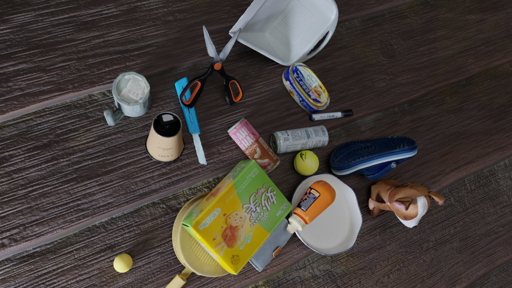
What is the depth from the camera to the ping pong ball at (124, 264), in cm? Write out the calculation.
Edges: (113, 263), (132, 263)
Actual size parallel to the image plane ≈ 4.4 cm
Apparent size = 132 - 113 = 19 px
Focal length ≈ 370 px
Depth = focal length × actual size / apparent size = 370 × 4.4 / 19 = 85.7 cm
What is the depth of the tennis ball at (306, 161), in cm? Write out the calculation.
Edges: (306, 150), (306, 176)
Actual size parallel to the image plane ≈ 6.7 cm
Apparent size = 176 - 150 = 26 px
Depth = focal length × actual size / apparent size = 370 × 6.7 / 26 = 95.3 cm
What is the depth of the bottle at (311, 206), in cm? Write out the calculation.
Edges: (331, 185), (286, 229)
Actual size parallel to the image plane ≈ 15.0 cm
Apparent size = √((331 - 286)² + (229 - 185)²) = 63 px
Depth = focal length × actual size / apparent size = 370 × 15.0 / 63 = 88.1 cm
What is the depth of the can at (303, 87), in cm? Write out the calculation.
Edges: (289, 66), (323, 110)
Actual size parallel to the image plane ≈ 14.8 cm
Apparent size = √((323 - 289)² + (110 - 66)²) = 56 px
Depth = focal length × actual size / apparent size = 370 × 14.8 / 56 = 97.8 cm
